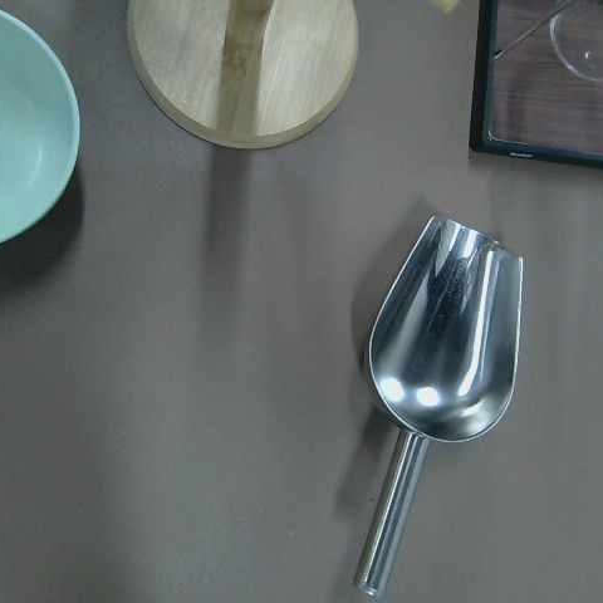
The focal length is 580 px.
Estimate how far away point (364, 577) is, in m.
0.327
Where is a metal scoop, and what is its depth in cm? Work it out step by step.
Pixel: (441, 354)
Edges: (381, 404), (501, 415)
Span in the image = √((501 - 381)² + (415 - 404)²) = 121 px
Physical span ≈ 7.5 cm
Depth = focal length × physical span / span in the image = 580 × 7.5 / 121 = 36.0 cm
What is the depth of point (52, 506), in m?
0.356
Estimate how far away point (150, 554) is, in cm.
36.3
